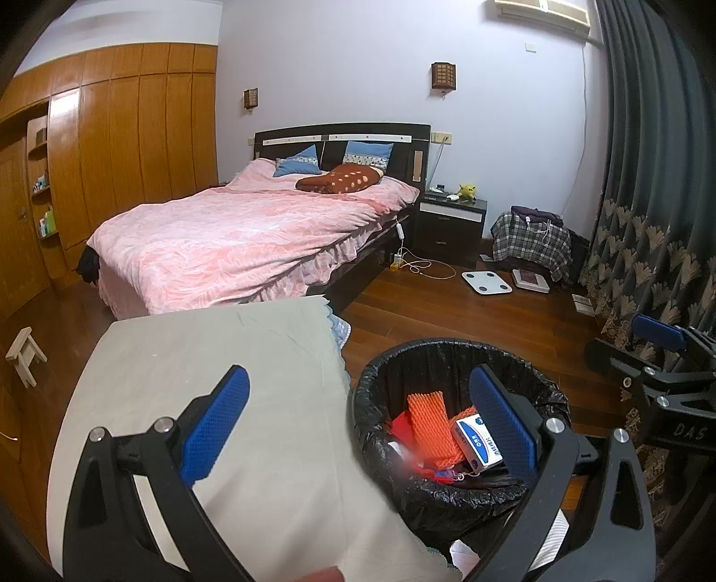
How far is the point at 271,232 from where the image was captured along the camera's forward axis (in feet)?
3.279

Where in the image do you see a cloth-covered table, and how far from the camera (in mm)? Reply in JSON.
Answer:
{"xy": [223, 358], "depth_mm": 447}

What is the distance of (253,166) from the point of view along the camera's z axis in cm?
242.7

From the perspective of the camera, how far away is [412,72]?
1726 millimetres

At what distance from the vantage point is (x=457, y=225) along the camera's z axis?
184.7cm

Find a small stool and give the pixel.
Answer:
[24, 353]

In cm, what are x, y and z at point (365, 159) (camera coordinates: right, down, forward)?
(4.4, -109.3, 205.8)

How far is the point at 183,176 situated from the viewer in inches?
108.39

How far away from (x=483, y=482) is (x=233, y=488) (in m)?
0.353

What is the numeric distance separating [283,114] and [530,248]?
271.2cm

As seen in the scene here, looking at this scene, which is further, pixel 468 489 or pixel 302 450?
pixel 302 450

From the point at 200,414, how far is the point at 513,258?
2182 millimetres

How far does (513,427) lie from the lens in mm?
70

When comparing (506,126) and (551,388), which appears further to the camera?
(506,126)

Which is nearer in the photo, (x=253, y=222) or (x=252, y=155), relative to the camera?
(x=253, y=222)

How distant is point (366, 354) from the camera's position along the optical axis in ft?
3.912

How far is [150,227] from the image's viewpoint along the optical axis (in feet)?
3.646

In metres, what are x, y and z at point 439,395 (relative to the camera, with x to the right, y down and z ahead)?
(0.144, 0.185, 0.462)

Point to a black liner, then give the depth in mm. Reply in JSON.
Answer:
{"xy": [381, 384], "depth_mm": 416}

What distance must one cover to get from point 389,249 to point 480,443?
1585 millimetres
